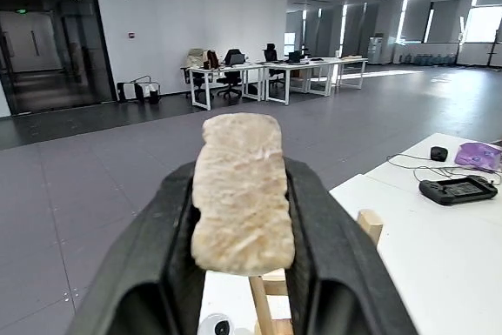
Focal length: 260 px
Measured end to end, the black controller seen at (473, 187) is approximately 21 cm.
From the viewpoint of this photo, the black controller seen at (473, 187) is 80 cm away.
